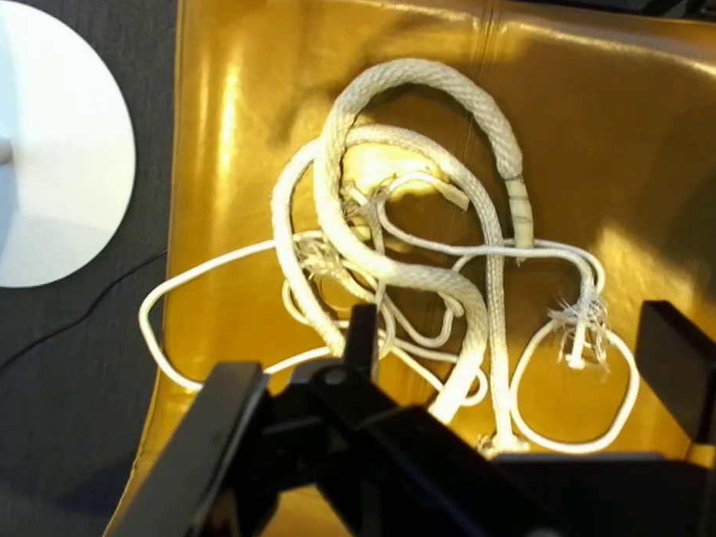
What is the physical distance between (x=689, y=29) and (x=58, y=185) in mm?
1220

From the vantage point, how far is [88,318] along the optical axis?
129.6 cm

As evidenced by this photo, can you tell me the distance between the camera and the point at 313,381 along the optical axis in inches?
4.64

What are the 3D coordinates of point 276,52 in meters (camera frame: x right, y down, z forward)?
(-0.059, -0.160, 0.429)

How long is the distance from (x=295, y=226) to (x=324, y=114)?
88 mm

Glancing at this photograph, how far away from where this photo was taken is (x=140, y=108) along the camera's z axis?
1.209 m

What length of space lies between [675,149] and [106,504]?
1.416 metres

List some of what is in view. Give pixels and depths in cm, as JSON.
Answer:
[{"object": "chair", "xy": [654, 107], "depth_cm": 38.7}]

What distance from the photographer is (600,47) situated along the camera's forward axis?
39.0 cm

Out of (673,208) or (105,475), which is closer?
(673,208)

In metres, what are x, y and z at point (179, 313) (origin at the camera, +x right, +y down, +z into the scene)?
(-0.141, 0.036, 0.470)

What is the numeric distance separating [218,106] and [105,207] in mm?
907

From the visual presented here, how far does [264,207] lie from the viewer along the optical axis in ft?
1.471

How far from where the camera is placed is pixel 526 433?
0.439 metres

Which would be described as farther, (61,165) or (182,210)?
(61,165)

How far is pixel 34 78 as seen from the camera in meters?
1.222

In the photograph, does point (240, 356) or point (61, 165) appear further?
point (61, 165)

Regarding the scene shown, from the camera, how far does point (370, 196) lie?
437 mm
